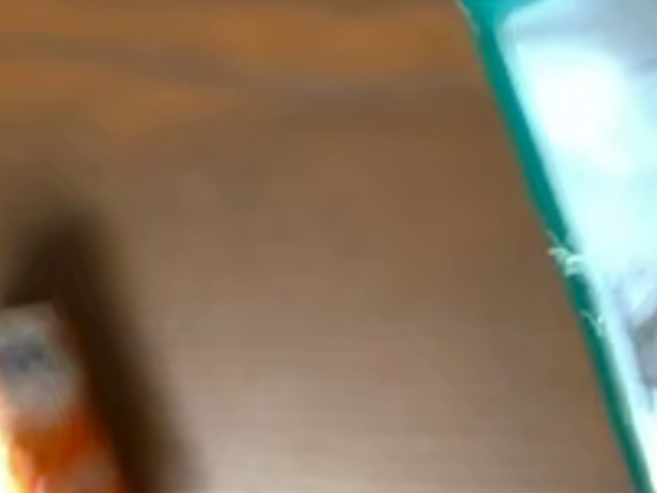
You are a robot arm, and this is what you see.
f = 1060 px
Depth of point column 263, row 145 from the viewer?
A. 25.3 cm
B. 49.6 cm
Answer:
A. 25.3 cm
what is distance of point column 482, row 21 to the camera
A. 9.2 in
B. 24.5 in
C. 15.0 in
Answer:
A. 9.2 in
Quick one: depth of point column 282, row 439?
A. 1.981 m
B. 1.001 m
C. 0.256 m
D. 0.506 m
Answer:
C. 0.256 m
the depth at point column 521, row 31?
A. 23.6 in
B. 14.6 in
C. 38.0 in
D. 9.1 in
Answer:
D. 9.1 in
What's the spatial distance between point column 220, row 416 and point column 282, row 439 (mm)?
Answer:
16 mm
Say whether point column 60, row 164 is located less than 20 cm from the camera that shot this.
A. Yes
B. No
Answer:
B. No
